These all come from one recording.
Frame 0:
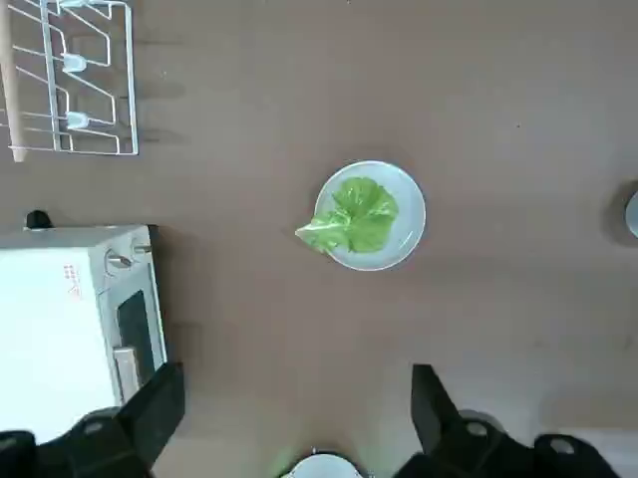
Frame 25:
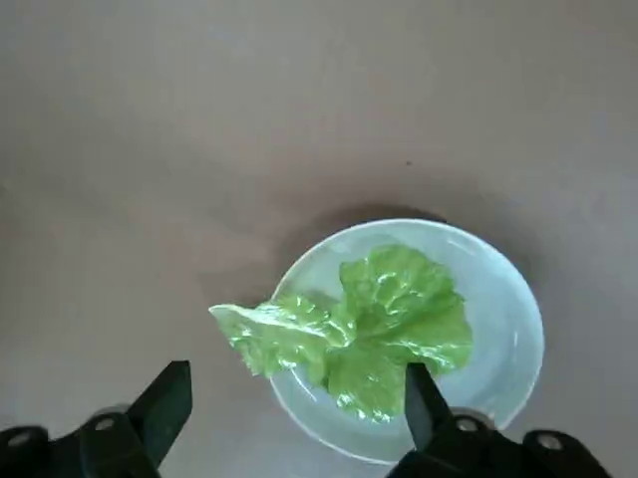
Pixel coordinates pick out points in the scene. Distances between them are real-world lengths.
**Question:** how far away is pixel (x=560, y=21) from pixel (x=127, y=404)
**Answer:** about 405 mm

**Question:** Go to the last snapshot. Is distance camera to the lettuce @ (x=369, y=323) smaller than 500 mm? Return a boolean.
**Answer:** true

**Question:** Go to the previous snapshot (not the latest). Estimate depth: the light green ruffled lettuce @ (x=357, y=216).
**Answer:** about 647 mm

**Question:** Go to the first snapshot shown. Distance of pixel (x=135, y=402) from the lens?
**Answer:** about 111 mm

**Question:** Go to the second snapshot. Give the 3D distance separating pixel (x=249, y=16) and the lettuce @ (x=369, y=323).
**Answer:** about 206 mm

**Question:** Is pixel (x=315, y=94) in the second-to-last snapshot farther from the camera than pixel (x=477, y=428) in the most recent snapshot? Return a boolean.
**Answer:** true

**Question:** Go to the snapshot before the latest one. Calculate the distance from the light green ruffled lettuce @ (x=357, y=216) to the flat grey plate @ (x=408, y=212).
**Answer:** about 86 mm

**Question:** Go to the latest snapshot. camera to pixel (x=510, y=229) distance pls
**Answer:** about 251 mm

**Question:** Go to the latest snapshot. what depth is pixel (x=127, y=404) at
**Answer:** about 317 mm

